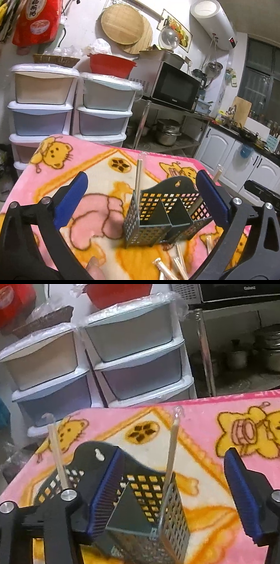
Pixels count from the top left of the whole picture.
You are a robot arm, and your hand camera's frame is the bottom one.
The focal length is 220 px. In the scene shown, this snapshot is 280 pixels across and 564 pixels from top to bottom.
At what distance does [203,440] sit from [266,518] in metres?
0.384

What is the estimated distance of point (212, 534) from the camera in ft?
0.852

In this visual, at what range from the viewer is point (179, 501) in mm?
238

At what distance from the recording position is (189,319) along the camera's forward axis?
2.314 ft

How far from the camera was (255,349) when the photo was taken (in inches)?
36.09

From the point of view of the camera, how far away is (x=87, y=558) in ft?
0.930

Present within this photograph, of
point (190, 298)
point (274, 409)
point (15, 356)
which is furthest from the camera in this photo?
point (190, 298)

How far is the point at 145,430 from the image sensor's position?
54.0 cm

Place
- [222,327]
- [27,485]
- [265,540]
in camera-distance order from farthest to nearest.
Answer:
[222,327] > [27,485] > [265,540]

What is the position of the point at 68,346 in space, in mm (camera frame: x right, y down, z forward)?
(-262, -268, 734)

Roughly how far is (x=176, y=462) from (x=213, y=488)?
0.324 feet

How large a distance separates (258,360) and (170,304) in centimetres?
56.2

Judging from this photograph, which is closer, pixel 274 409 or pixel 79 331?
pixel 274 409

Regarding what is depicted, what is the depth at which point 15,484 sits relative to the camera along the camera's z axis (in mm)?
493

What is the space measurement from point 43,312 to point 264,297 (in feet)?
2.722

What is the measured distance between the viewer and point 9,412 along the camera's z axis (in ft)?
3.589

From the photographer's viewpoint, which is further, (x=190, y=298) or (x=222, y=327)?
(x=222, y=327)

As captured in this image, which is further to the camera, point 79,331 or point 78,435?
point 79,331

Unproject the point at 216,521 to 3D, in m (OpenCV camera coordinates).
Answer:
(0.101, 0.141, 0.277)

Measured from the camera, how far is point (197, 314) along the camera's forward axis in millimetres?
645

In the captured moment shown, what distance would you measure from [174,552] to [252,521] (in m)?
0.179

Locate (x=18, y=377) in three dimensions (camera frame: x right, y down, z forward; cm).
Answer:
(-47.8, -16.1, 75.2)

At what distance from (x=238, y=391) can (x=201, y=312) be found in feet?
1.238
